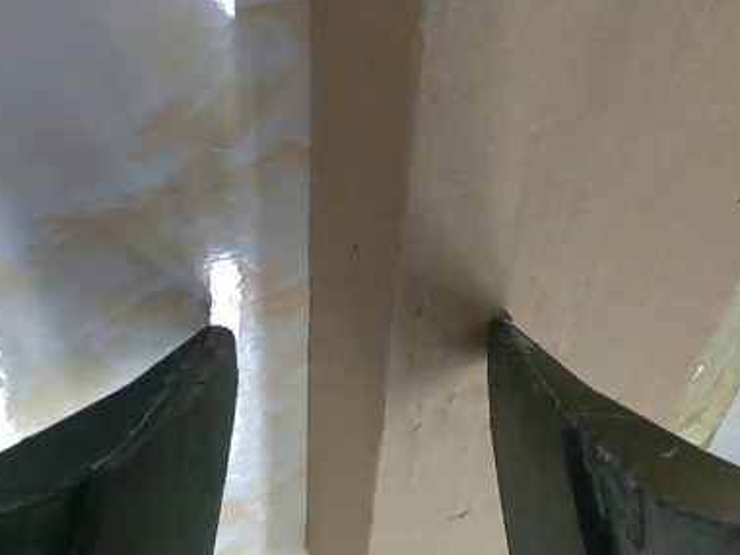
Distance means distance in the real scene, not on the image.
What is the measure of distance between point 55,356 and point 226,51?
64mm

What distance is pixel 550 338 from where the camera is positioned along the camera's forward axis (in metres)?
0.157

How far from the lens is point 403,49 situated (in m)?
0.099

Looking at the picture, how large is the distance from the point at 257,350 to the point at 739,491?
110 millimetres

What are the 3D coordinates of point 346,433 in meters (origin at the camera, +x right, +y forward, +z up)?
(-0.005, 0.164, -0.033)

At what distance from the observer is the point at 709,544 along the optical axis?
54 mm

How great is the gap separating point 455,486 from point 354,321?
5.7 cm

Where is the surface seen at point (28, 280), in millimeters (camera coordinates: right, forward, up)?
(-57, 124, 0)

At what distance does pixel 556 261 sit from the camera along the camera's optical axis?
140 mm

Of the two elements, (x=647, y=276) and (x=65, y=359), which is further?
(x=647, y=276)

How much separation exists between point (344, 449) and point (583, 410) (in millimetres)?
78

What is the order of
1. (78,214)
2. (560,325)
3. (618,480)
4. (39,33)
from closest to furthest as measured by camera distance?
(618,480) → (39,33) → (78,214) → (560,325)

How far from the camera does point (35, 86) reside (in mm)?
105

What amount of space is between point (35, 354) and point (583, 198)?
0.329 feet

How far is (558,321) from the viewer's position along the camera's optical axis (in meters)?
0.154

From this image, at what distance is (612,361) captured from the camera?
178 millimetres

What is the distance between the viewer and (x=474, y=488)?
0.598ft

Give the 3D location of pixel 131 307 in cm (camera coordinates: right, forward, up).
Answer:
(-4.4, 13.9, -0.5)

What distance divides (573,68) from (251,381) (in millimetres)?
98

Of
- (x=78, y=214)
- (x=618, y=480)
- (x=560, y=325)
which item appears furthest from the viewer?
(x=560, y=325)

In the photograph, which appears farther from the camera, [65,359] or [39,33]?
[65,359]

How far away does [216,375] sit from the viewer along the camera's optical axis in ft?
0.417

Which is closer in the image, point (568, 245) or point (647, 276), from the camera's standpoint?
point (568, 245)
